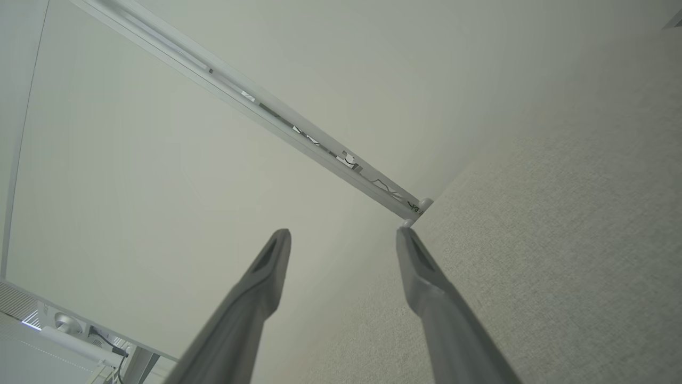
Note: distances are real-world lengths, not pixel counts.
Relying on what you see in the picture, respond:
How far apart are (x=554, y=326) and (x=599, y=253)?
62 millimetres

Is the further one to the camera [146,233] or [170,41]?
[146,233]

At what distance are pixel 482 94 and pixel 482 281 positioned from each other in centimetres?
54.2

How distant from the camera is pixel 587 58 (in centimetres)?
31.6

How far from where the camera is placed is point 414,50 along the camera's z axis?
58.8cm

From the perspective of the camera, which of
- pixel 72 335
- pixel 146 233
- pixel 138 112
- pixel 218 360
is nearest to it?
pixel 218 360

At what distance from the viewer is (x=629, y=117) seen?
22.0 centimetres

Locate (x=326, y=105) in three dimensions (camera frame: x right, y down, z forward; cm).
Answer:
(-3.4, -26.5, 64.8)

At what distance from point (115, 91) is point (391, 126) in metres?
0.70

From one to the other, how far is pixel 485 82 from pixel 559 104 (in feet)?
1.16

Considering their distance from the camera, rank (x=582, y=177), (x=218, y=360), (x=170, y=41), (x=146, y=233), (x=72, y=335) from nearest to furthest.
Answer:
(x=218, y=360) → (x=582, y=177) → (x=170, y=41) → (x=146, y=233) → (x=72, y=335)

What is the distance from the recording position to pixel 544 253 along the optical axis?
8.61 inches

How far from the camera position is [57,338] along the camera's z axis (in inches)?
41.96

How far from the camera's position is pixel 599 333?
15.7cm

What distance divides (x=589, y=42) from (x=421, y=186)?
0.48m

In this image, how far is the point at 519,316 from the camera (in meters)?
0.21

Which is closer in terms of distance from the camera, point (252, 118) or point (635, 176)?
point (635, 176)

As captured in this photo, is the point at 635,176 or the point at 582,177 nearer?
the point at 635,176

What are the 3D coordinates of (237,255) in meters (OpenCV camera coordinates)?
(-0.327, 0.135, 0.834)

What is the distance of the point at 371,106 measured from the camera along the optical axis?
2.117 ft

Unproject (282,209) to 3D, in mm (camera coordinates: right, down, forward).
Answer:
(-171, -10, 765)

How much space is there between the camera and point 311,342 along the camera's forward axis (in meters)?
0.55

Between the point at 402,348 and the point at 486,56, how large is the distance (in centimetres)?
63.9
